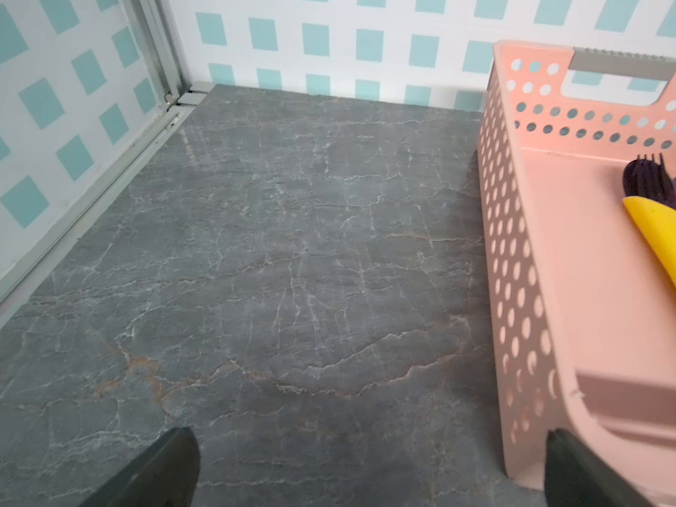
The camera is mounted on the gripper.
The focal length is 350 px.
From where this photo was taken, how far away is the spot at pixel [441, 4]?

About 0.346 meters

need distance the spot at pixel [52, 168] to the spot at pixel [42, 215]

About 0.039 meters

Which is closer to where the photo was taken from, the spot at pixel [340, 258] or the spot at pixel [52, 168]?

The spot at pixel [340, 258]

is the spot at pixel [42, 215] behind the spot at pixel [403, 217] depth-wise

Yes

